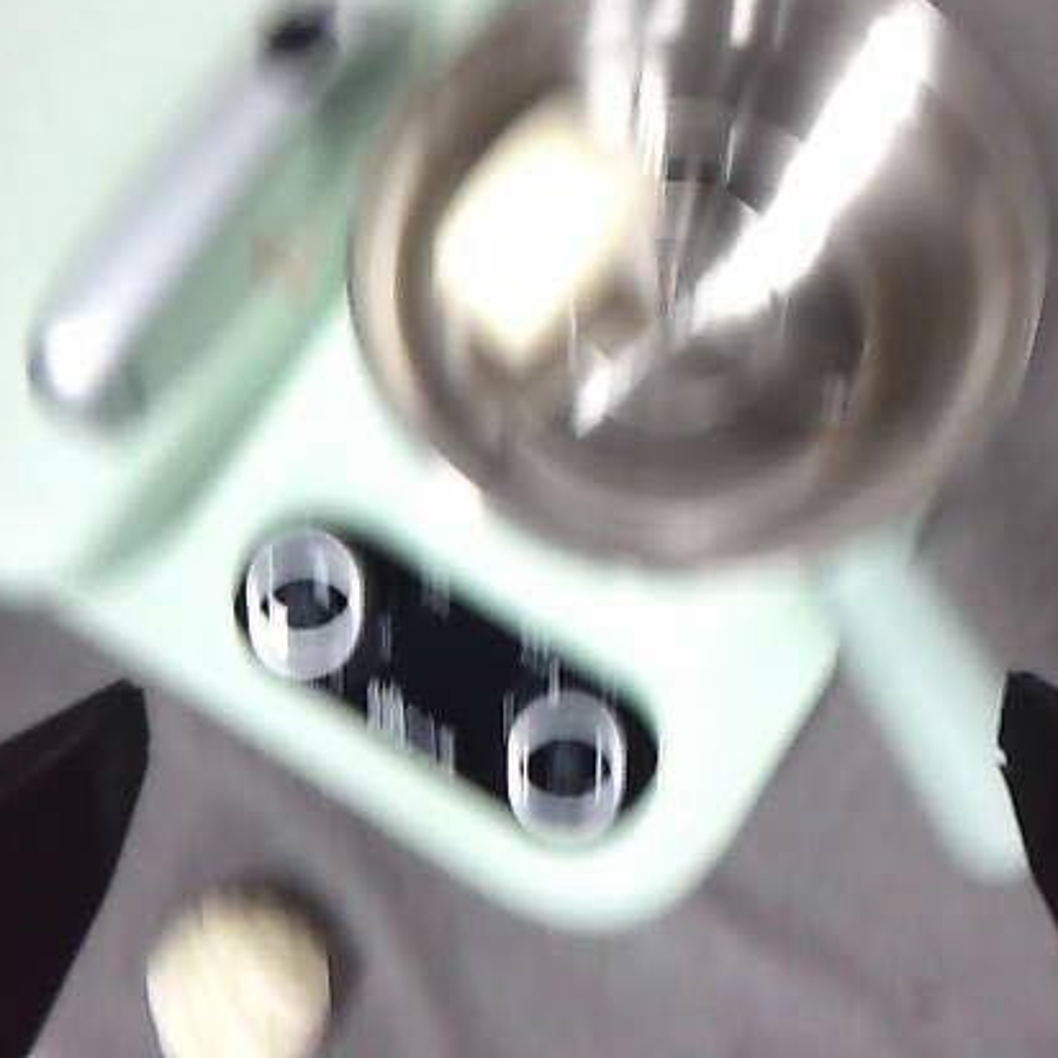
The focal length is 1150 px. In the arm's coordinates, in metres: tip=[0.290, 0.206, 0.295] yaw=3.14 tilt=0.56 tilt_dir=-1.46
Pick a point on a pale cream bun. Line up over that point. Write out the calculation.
Pale cream bun: pixel (540, 240)
Going straight down, the gripper lands at: (619, 676)
Offset right in the image ≈ -0.018 m
Offset up in the image ≈ 0.104 m
Image right, in the arm's axes = (cos(yaw), sin(yaw)) = (cos(3.14), sin(3.14)) = (-1.000, 0.002)
Image up, in the arm's axes = (-sin(yaw), cos(yaw)) = (-0.002, -1.000)
Move = offset right × image right + offset up × image up = -0.018 × (-1.000, 0.002) + 0.104 × (-0.002, -1.000) = (0.018, -0.104) m
Goal = tip + move = (0.290, 0.206) + (0.018, -0.104) = (0.308, 0.102) m
Length of the move = √(0.018² + (-0.104)²) = 0.106 m
Lined up already (within 0.02 m)? 0.106 ≥ 0.02, so no
